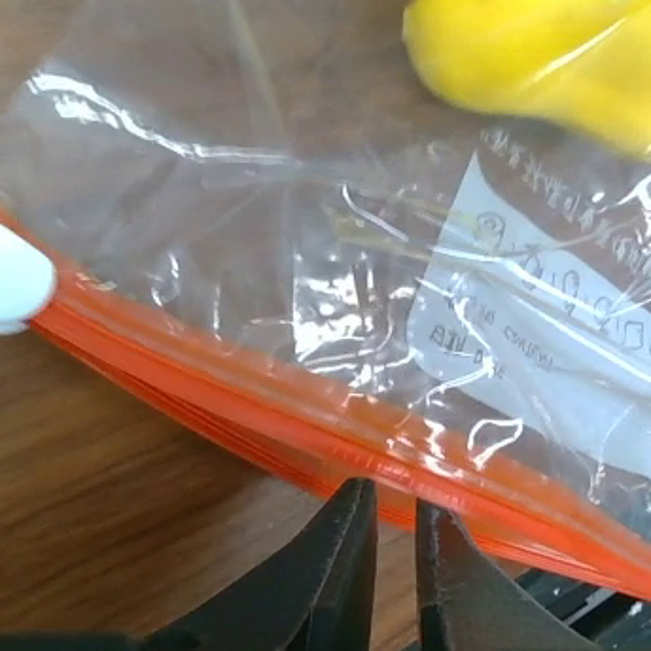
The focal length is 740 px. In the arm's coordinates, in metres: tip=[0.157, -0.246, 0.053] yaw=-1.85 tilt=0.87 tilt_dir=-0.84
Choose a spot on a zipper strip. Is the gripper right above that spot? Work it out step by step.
Zipper strip: at (254, 400)
Spot straight below the gripper: (352, 477)
Gap right in the picture ≈ -0.022 m
Gap up in the picture ≈ 0.019 m
Picture right, in the arm's axes = (cos(yaw), sin(yaw)) = (cos(-1.85), sin(-1.85)) = (-0.276, -0.961)
Picture up, in the arm's axes = (-sin(yaw), cos(yaw)) = (0.961, -0.276)
Move = gap right × picture right + gap up × picture up = -0.022 × (-0.276, -0.961) + 0.019 × (0.961, -0.276) = (0.024, 0.016) m
Target = tip + move = (0.157, -0.246) + (0.024, 0.016) = (0.181, -0.230) m
Distance to move = √(0.024² + 0.016²) = 0.029 m
Lined up (within 0.02 m)? 0.029 ≥ 0.02, so no
